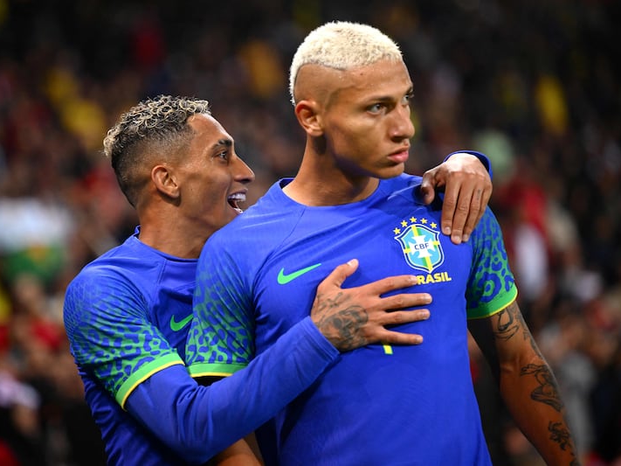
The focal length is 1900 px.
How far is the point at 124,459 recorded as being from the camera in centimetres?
599

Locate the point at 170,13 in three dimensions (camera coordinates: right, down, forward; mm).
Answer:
(-1797, -2819, 24421)

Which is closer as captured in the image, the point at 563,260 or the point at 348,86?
the point at 348,86

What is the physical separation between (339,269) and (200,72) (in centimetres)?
1755

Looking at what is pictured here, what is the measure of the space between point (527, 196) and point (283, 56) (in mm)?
4620

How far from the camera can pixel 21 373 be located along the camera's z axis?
12.7 meters

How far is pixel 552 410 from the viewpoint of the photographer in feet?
19.8

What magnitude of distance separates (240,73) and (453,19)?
22.1 ft

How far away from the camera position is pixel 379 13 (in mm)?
27509

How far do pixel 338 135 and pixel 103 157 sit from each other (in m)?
13.0

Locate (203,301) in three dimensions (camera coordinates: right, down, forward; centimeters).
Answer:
(-31, 20, 555)

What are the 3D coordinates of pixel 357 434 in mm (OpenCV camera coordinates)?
(130, 557, 5241)

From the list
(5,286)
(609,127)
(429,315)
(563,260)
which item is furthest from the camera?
(609,127)

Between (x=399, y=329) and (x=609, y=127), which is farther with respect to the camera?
(x=609, y=127)

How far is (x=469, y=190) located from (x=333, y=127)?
492 mm

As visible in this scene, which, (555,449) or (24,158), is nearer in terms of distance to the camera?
(555,449)

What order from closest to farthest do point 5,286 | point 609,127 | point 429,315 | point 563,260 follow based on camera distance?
point 429,315 < point 5,286 < point 563,260 < point 609,127

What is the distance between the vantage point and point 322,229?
5637mm

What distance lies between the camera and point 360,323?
5.29m

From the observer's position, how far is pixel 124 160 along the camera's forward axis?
6755 millimetres

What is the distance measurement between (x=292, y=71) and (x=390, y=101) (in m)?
0.51

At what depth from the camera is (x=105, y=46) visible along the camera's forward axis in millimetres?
22269

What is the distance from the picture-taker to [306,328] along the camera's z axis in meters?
5.25
